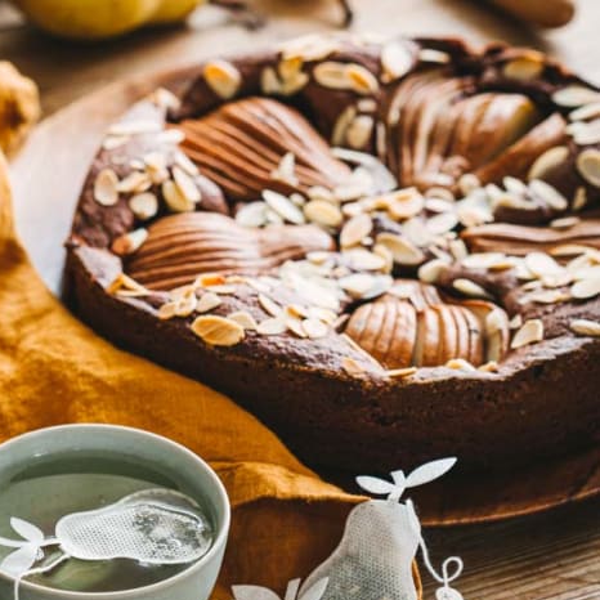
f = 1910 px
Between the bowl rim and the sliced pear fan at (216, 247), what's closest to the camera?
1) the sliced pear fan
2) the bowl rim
2) the bowl rim
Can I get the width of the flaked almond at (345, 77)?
0.010 m
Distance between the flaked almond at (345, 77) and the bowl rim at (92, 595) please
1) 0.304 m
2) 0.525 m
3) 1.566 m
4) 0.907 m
1) 0.304 m
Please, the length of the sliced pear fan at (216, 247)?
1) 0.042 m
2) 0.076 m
2) 0.076 m
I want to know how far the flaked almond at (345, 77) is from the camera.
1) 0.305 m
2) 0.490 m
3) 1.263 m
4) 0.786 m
4) 0.786 m
